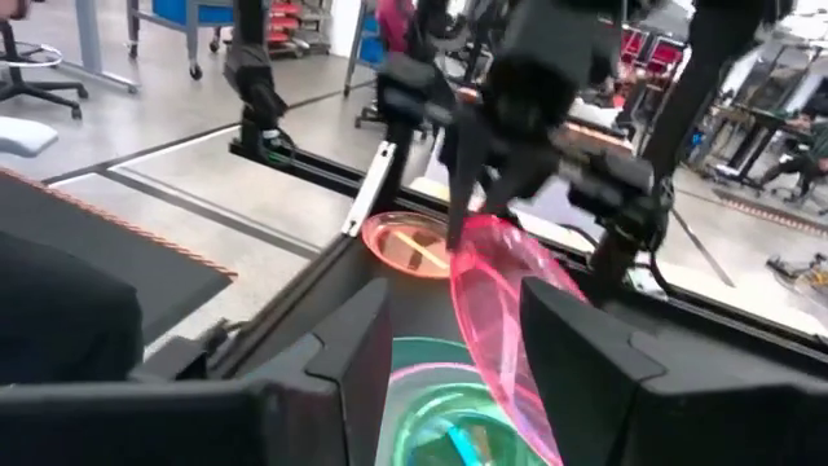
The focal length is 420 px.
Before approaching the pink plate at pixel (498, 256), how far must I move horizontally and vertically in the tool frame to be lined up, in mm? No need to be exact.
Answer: Right 36 mm and down 37 mm
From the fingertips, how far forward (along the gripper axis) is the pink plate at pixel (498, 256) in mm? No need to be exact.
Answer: 115 mm
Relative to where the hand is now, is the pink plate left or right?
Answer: Right
